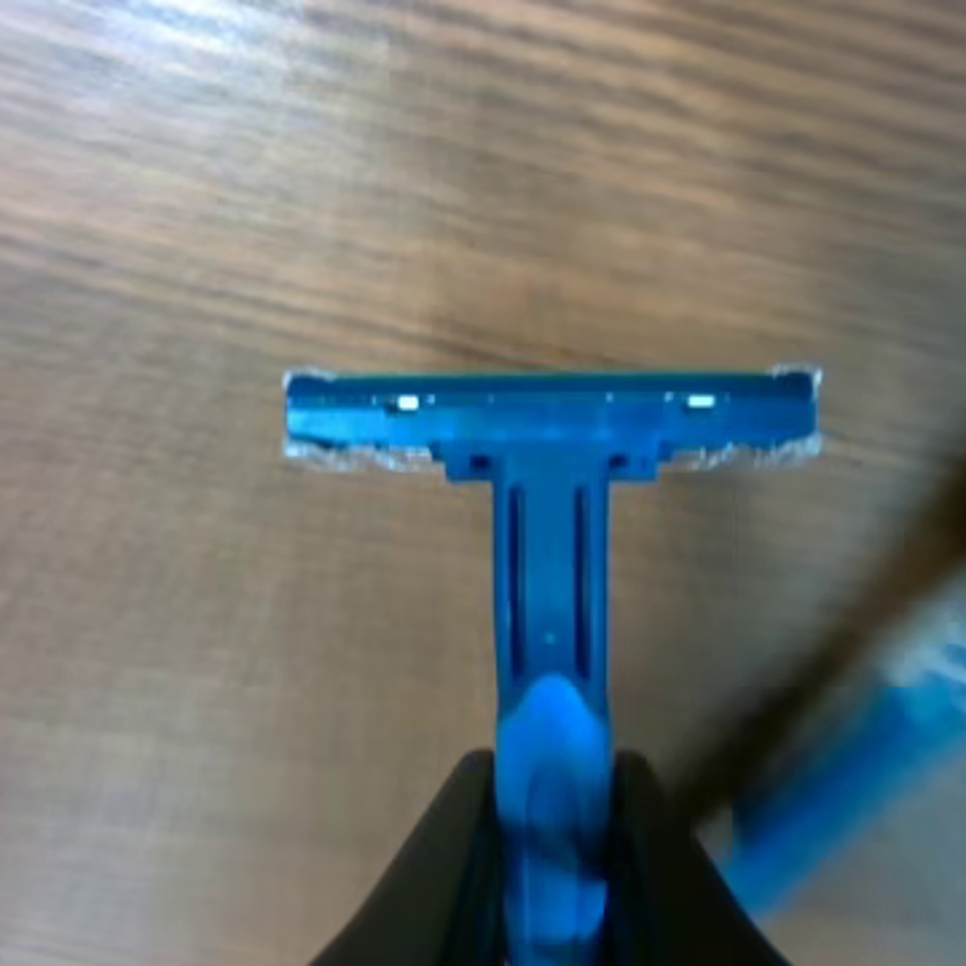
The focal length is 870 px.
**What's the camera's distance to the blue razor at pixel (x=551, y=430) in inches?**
2.8 inches

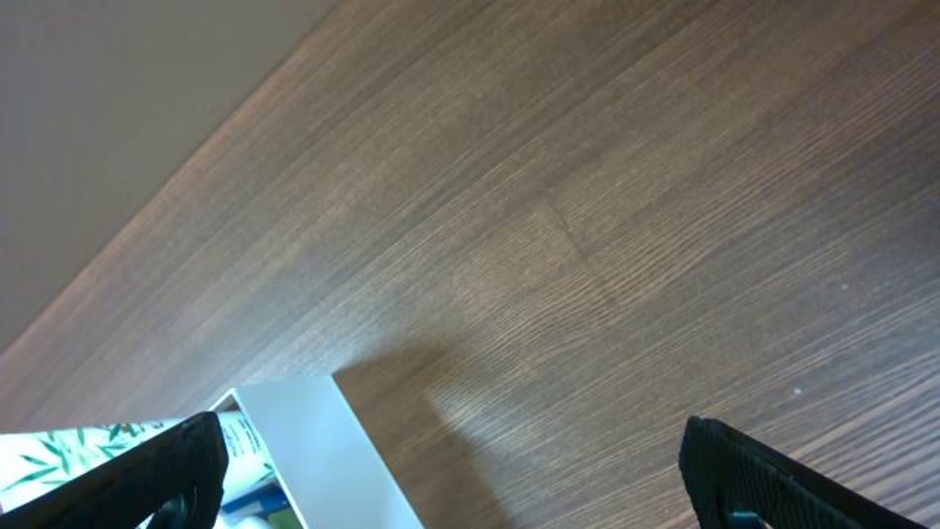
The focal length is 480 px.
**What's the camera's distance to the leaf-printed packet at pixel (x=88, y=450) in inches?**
9.3 inches

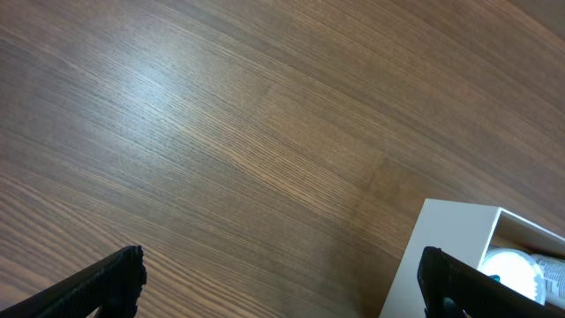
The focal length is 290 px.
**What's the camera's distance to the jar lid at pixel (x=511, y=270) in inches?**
10.7 inches

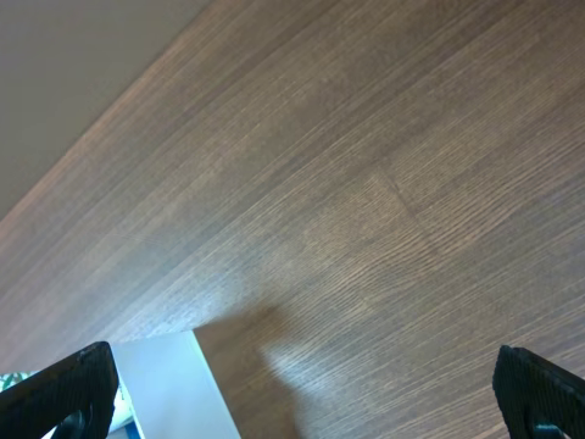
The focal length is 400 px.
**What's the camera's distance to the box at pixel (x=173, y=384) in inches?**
13.2 inches

